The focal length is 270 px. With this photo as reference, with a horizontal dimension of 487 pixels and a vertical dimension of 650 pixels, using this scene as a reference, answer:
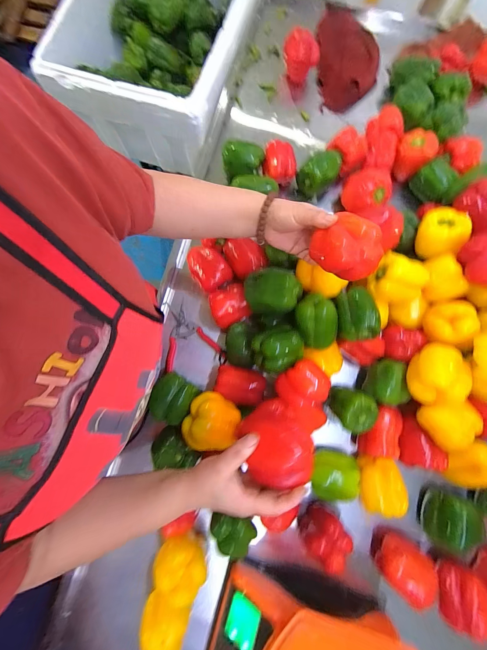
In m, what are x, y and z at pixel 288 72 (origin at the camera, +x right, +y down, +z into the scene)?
(0.124, -0.687, 0.733)

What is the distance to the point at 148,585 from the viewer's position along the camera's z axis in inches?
21.58

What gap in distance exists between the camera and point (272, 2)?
755 mm

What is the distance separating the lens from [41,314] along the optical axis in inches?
8.25

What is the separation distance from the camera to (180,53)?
32.96 inches

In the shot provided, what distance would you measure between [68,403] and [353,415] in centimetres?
43.0

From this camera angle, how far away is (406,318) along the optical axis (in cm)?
52.5

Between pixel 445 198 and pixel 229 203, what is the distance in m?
0.49

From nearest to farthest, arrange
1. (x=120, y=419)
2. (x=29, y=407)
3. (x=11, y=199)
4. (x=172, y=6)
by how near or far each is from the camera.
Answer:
(x=11, y=199), (x=29, y=407), (x=120, y=419), (x=172, y=6)

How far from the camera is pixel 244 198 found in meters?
0.39

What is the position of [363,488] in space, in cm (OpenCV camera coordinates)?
(21.4, 29.1, 47.9)

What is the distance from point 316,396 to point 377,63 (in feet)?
2.92

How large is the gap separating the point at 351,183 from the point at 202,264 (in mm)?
349

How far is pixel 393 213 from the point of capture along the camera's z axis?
0.50 meters

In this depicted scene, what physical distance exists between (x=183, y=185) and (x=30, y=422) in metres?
0.35

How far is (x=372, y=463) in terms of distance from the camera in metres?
0.49

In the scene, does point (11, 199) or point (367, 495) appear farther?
point (367, 495)

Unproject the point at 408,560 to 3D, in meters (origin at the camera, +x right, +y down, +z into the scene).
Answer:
(0.281, 0.401, 0.459)

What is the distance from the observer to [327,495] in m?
0.48

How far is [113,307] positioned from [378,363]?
1.582 ft

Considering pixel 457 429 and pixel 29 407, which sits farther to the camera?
pixel 457 429

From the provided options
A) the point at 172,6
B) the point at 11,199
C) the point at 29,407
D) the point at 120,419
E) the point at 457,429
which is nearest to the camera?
the point at 11,199

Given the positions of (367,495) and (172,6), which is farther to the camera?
(172,6)
